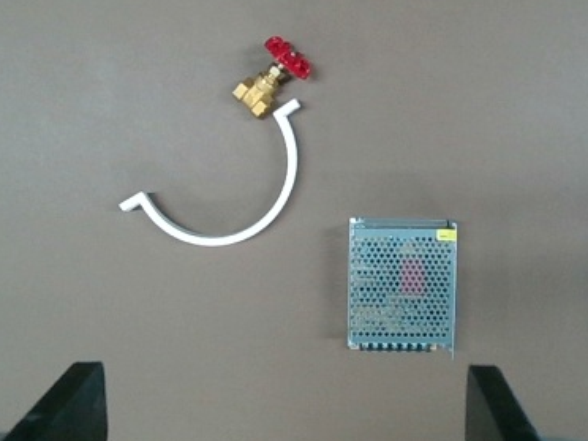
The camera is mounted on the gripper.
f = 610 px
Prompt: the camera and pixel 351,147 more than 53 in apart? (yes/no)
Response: no

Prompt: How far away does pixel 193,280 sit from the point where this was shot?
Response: Approximately 62.5 cm.

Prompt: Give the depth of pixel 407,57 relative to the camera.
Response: Approximately 58.9 cm.

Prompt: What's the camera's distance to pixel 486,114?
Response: 59.2 cm from the camera.

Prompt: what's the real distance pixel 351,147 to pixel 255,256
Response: ~14.5 cm

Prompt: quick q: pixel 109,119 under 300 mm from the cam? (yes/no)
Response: no

